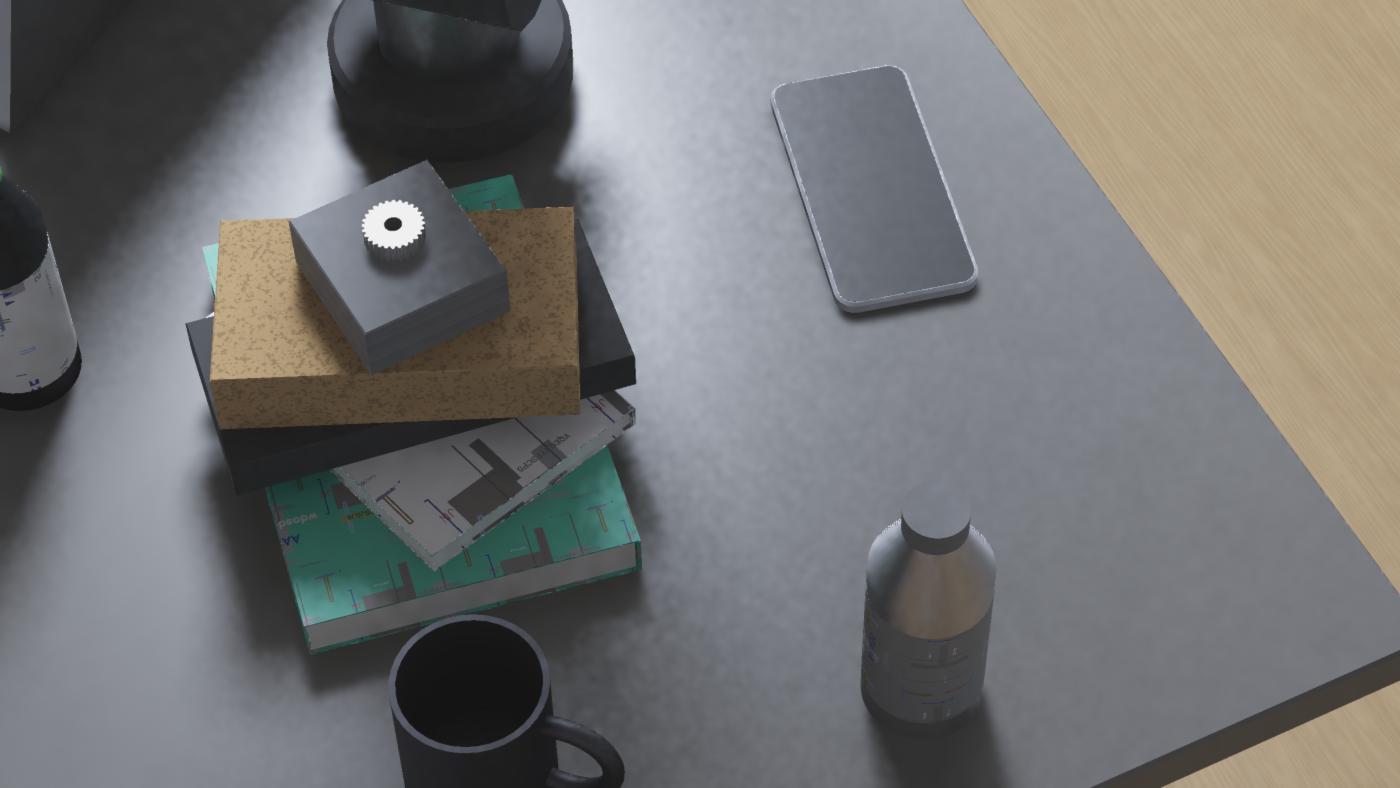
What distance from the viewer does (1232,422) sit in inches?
61.65

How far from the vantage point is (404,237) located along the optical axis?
1.457 metres

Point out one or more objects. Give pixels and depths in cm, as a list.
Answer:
- box [406, 290]: 145.1 cm
- gear [402, 227]: 146.0 cm

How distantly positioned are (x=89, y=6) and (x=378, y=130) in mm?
174

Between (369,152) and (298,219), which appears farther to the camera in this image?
(369,152)

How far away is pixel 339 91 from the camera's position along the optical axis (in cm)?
167.6

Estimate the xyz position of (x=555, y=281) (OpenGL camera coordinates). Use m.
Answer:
(-0.069, 0.053, -1.494)

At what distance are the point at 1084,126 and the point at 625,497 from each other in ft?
4.736

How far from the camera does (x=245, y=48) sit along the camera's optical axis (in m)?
1.725

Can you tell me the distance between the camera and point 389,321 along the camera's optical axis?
1.440 meters

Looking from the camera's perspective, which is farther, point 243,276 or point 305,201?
point 305,201

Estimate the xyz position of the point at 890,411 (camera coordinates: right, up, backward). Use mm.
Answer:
(95, -9, -1572)

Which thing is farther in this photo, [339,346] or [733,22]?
[733,22]

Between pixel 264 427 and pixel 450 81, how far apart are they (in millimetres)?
257

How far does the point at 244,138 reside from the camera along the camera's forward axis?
1.686m

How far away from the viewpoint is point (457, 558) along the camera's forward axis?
149.2cm

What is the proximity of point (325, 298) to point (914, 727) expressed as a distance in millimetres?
340

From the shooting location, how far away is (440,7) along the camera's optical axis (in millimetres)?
1597
